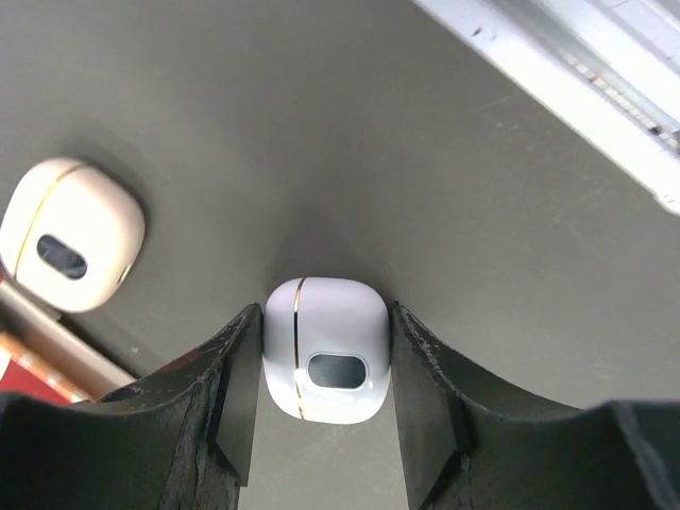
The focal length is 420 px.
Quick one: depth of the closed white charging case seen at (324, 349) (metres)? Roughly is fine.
0.14 m
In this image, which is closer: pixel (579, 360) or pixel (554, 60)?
Pixel (554, 60)
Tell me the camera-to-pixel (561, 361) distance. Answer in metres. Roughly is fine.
0.15 m
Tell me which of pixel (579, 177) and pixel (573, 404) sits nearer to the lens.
Pixel (579, 177)
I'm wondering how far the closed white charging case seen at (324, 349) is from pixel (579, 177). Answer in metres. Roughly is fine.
0.10 m
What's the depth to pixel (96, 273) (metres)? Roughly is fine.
0.14 m
